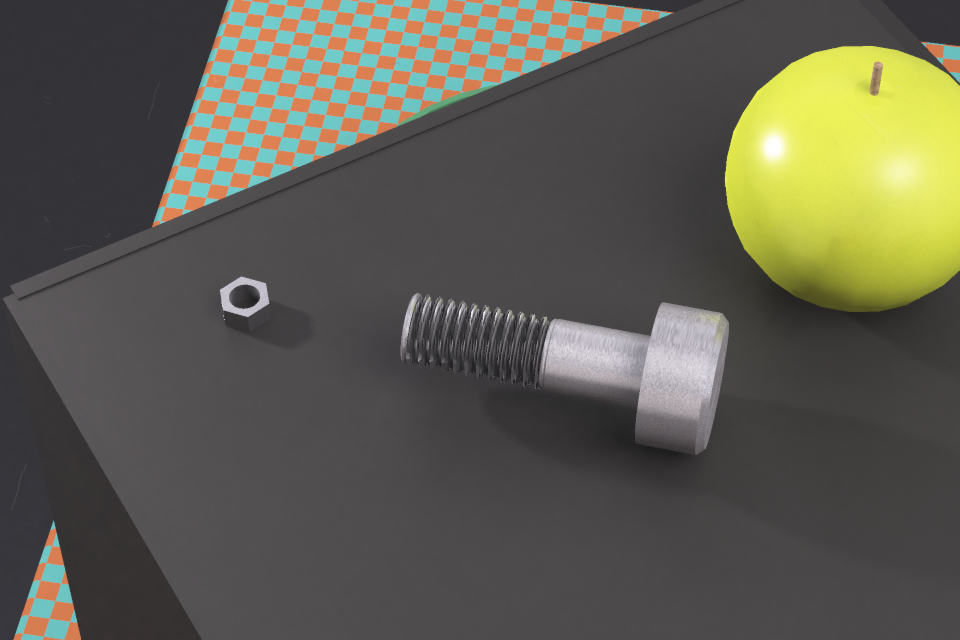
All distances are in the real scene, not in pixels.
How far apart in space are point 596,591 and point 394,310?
4.23 inches

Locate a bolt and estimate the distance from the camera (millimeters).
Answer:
(586, 361), 686 millimeters

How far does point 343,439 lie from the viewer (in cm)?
70.3

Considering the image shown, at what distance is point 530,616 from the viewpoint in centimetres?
66.8

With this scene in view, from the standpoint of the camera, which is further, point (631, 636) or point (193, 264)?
point (193, 264)

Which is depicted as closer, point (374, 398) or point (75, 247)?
point (374, 398)

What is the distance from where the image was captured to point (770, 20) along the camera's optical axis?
803 mm

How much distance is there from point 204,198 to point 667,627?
1.905 feet

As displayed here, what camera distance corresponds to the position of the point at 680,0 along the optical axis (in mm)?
2142

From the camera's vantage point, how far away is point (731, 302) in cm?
73.3

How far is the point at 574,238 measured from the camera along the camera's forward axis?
2.453 feet

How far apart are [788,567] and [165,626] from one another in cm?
16.8

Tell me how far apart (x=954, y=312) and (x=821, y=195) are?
7.0cm

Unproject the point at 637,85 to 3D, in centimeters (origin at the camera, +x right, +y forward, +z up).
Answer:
(4.7, 78.6, 7.0)

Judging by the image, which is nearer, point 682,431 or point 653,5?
point 682,431

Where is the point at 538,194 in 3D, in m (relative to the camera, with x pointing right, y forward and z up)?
(0.017, 0.758, 0.036)

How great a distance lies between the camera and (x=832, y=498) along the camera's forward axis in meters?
0.690

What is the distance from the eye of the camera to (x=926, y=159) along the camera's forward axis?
2.240 feet
